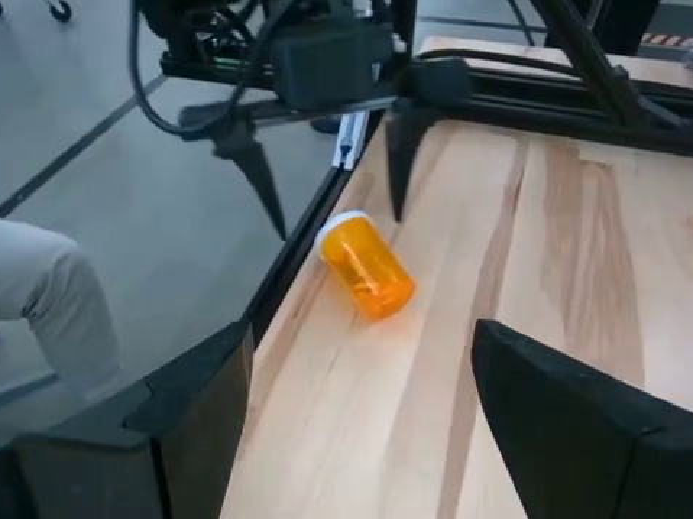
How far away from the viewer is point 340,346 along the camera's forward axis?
30.7 centimetres

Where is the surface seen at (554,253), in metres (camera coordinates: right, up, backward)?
(0.155, 0.004, -0.358)

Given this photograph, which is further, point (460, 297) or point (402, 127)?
point (460, 297)

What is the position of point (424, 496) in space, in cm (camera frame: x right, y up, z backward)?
(4.1, -12.5, -24.7)

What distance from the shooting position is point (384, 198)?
402mm

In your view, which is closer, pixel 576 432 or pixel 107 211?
pixel 576 432

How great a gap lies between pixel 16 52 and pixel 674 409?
333.3 cm

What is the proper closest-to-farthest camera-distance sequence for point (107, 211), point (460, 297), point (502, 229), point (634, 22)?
point (460, 297)
point (502, 229)
point (634, 22)
point (107, 211)

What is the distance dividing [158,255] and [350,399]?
137.5 centimetres

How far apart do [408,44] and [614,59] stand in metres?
0.256

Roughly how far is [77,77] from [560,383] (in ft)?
9.246

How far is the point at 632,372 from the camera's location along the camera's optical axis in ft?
0.963

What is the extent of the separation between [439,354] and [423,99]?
0.162 m

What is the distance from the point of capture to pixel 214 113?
0.273 meters

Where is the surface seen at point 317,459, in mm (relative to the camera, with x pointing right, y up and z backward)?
(-17, -112, -260)

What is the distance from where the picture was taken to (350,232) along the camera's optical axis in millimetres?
313

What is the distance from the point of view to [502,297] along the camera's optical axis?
0.332 metres

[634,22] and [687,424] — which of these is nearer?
[687,424]

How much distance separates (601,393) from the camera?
72 mm

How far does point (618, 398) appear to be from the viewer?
0.070m

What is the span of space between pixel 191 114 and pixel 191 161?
1673 mm

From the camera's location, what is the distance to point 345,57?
0.234m

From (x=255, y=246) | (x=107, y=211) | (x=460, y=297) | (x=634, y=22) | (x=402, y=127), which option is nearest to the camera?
(x=402, y=127)
